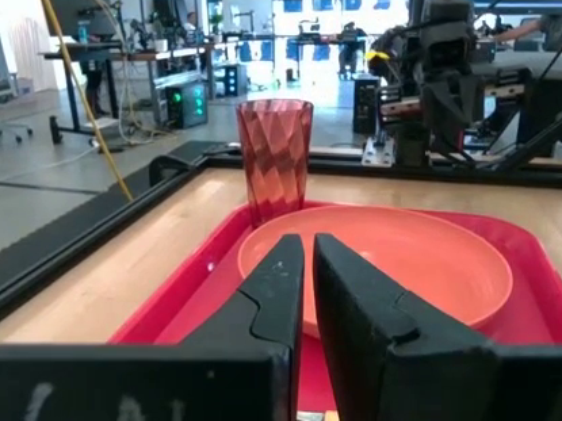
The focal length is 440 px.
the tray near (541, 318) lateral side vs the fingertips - Right
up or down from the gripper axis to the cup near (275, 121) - Down
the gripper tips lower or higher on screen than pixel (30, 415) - Higher
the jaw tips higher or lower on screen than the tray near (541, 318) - Higher
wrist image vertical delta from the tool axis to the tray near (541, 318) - 18.1 cm down
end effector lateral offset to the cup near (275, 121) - 0.7 cm left
